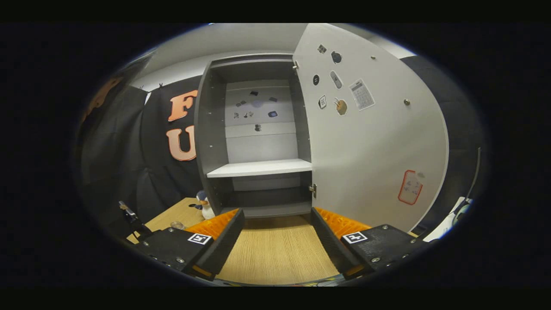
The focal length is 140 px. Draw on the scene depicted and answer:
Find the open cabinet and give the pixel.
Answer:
[258,168]

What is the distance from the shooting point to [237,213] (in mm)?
118

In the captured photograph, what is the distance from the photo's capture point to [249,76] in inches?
10.44

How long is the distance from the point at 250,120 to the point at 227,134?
0.064 m

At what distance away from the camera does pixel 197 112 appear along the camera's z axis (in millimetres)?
176

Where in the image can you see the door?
[365,150]

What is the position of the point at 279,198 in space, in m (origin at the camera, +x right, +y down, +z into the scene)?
(0.007, 0.101, 0.293)

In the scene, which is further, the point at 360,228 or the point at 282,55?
the point at 282,55

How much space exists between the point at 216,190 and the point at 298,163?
16.2 centimetres

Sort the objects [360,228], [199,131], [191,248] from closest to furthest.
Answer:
1. [191,248]
2. [360,228]
3. [199,131]

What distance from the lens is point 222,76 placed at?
0.793ft

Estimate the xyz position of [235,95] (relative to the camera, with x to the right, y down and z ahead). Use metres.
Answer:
(-0.097, -0.170, 0.286)

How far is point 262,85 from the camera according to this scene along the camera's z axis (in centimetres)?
29.2

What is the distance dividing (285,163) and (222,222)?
0.578 ft

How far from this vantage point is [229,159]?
303 millimetres

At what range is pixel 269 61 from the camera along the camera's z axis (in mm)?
210

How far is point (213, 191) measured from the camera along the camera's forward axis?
0.220 m

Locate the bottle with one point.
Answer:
[176, 224]

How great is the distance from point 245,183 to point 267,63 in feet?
1.056

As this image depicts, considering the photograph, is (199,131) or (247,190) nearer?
(199,131)
